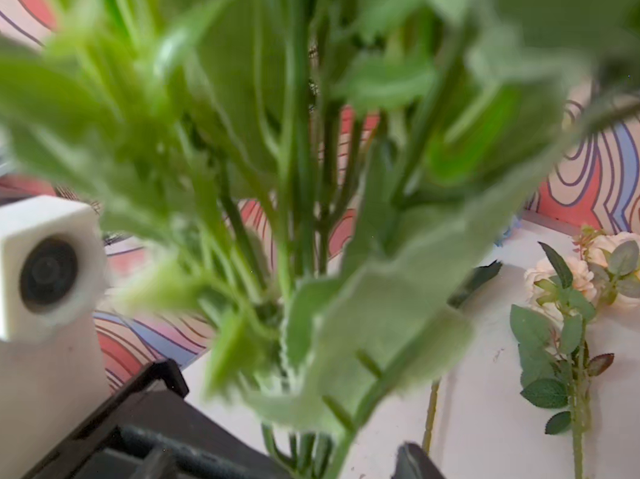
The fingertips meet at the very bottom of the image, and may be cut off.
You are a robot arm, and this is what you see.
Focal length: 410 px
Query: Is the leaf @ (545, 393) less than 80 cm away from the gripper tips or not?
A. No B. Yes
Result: B
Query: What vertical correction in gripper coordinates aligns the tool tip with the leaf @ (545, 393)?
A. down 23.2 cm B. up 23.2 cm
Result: A
